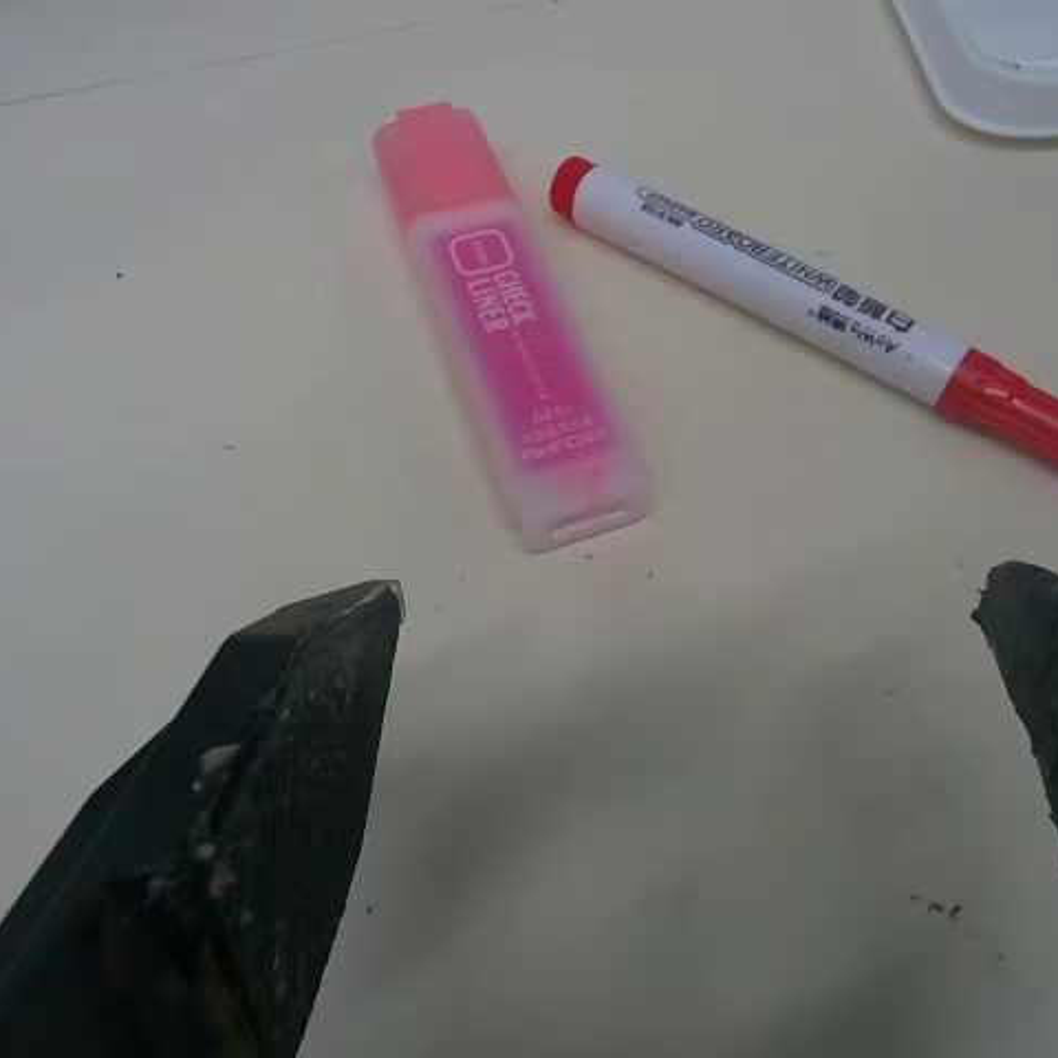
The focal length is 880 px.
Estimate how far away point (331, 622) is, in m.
0.08
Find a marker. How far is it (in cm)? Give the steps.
Location: (743, 270)
Opposite edges: (818, 347), (848, 288)
Size in pixels = sqrt((848 - 818)**2 + (347 - 288)**2) = 66 px
True size ~ 1.2 cm
Depth = focal length * true size / size in pixels = 880 * 1.2 / 66 = 16.0 cm
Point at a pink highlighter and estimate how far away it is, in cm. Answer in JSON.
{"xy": [571, 474], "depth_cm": 14.7}
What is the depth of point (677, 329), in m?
0.18
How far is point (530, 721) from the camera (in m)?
0.14
